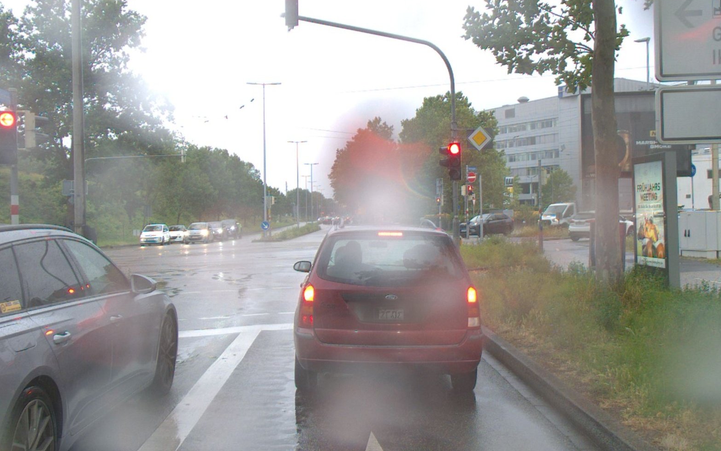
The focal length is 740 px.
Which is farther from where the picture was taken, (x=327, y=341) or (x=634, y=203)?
(x=634, y=203)

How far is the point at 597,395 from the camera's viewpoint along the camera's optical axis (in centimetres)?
630

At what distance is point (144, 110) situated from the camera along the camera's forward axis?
63.7 metres

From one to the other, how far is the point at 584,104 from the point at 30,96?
190 ft

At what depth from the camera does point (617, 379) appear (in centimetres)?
697

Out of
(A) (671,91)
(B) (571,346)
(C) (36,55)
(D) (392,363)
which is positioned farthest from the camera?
(C) (36,55)

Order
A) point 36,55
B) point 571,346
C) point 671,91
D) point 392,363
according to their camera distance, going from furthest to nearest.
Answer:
point 36,55 → point 571,346 → point 671,91 → point 392,363

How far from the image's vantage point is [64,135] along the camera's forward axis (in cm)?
5877

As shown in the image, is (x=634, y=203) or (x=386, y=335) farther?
(x=634, y=203)

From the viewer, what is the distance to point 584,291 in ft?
35.2

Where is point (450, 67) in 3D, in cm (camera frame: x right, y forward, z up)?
(201, 1671, 338)

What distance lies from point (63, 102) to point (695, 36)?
69742 mm

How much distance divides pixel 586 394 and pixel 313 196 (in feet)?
9.07

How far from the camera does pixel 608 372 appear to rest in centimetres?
618

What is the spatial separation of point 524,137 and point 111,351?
429cm

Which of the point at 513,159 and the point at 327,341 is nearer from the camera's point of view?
the point at 327,341

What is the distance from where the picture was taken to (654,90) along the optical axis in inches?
273

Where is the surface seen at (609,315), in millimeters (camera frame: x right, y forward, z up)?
(2879, 8610, -986)

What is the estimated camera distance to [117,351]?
4.93 meters

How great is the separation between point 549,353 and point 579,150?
2116 mm

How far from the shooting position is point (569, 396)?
20.8 feet

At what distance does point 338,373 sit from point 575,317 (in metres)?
4.45

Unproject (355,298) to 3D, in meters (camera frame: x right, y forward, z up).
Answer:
(-0.04, 6.06, -0.56)
